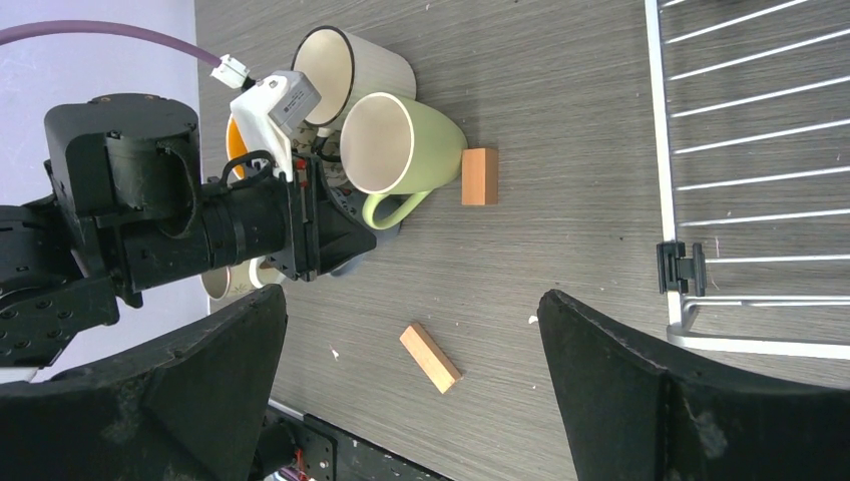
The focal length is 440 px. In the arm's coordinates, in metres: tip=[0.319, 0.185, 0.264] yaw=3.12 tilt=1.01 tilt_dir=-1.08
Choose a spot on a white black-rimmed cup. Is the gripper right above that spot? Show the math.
White black-rimmed cup: pixel (347, 65)
Where the gripper would land: (604, 258)
Error right in the image ≈ -0.199 m
Error up in the image ≈ 0.170 m
Image right, in the arm's axes = (cos(yaw), sin(yaw)) = (cos(3.12), sin(3.12)) = (-1.000, 0.022)
Image up, in the arm's axes = (-sin(yaw), cos(yaw)) = (-0.022, -1.000)
Move = error right × image right + error up × image up = -0.199 × (-1.000, 0.022) + 0.170 × (-0.022, -1.000) = (0.195, -0.174) m
New position = tip + move = (0.319, 0.185) + (0.195, -0.174) = (0.514, 0.011) m
Distance to move = √(0.195² + (-0.174)²) = 0.261 m
Lined up (within 0.02 m)? 0.261 ≥ 0.02, so no
